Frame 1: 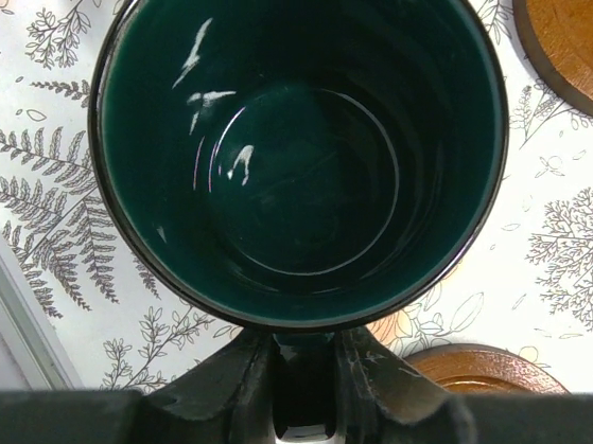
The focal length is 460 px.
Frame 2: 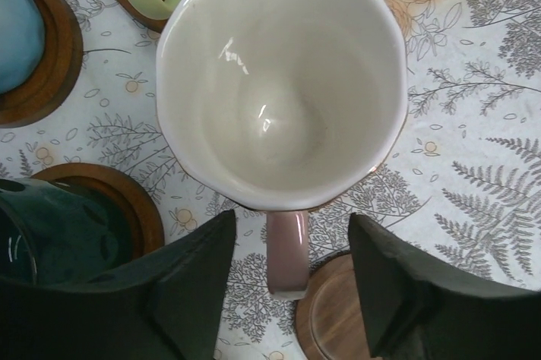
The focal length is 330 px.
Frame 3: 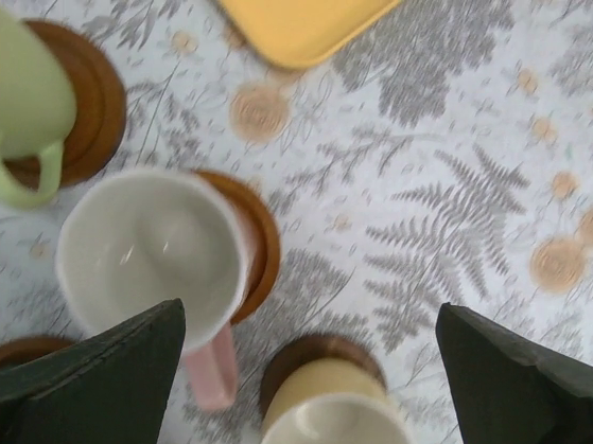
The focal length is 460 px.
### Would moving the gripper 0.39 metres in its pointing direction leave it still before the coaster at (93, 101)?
no

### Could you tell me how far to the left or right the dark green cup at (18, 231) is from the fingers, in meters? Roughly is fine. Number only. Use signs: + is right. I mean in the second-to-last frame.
-0.11

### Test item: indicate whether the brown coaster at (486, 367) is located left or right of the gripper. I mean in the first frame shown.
right

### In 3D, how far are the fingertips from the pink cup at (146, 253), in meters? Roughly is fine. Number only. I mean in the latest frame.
0.11

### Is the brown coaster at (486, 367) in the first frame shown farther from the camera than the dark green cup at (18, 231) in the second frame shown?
yes

